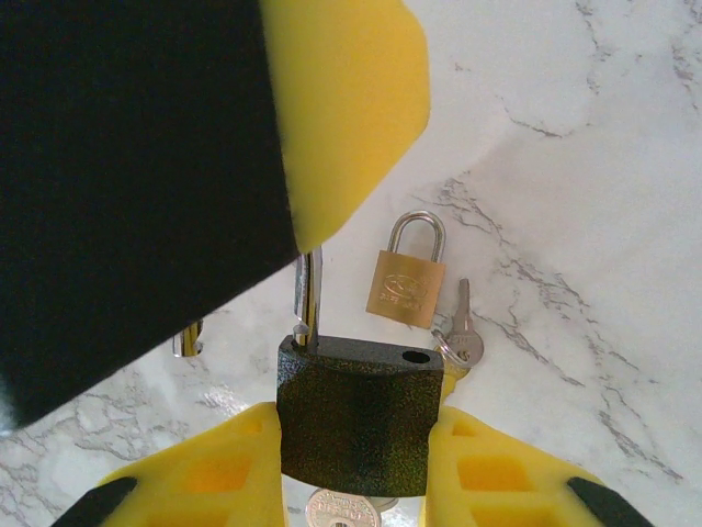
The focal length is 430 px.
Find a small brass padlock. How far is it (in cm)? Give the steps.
Position in the image: (406, 288)
Edge pixels: (396, 319), (426, 210)
Apparent span = √((426 - 396)² + (319 - 210)²) = 113 px
Actual span ≈ 4.2 cm
Distance = focal length · actual span / apparent span = 430 · 4.2 / 113 = 16.0 cm
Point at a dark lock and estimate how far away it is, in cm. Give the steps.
Position in the image: (357, 400)
Edge pixels: (277, 363), (440, 389)
Apparent span = √((440 - 277)² + (389 - 363)²) = 165 px
Actual span ≈ 3.1 cm
Distance = focal length · actual span / apparent span = 430 · 3.1 / 165 = 8.1 cm
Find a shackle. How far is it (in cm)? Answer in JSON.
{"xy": [410, 216], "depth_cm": 16.1}
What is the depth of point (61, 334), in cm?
4.0
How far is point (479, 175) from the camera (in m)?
0.16
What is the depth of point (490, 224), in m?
0.16
